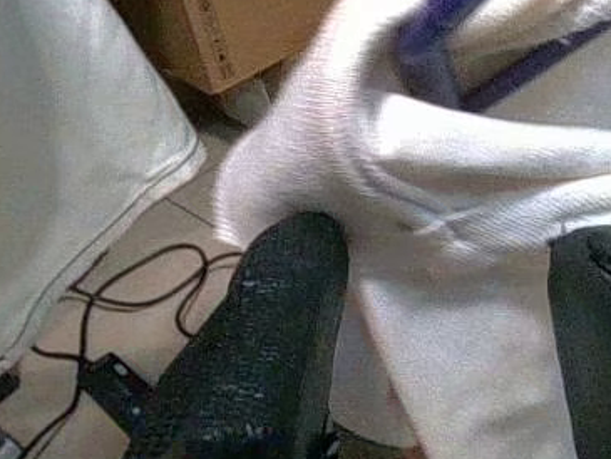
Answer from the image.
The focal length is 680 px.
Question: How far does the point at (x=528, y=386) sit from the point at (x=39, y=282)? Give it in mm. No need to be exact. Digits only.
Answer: 464

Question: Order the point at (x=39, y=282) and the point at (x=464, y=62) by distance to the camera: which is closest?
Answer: point at (x=464, y=62)

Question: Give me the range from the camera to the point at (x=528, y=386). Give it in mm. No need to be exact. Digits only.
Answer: 120

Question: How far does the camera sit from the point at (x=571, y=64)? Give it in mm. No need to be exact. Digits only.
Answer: 103

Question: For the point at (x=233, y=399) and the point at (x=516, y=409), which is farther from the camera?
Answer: point at (x=516, y=409)

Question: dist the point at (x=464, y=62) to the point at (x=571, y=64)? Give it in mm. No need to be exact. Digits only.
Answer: 23

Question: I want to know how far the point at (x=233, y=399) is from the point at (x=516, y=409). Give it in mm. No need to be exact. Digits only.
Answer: 78

